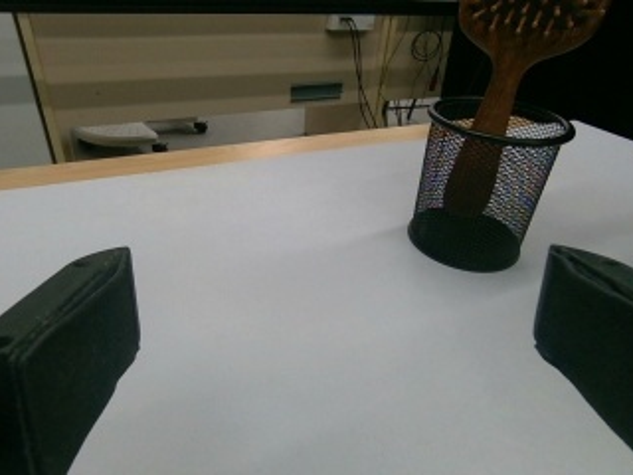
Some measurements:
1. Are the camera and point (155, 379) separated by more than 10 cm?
yep
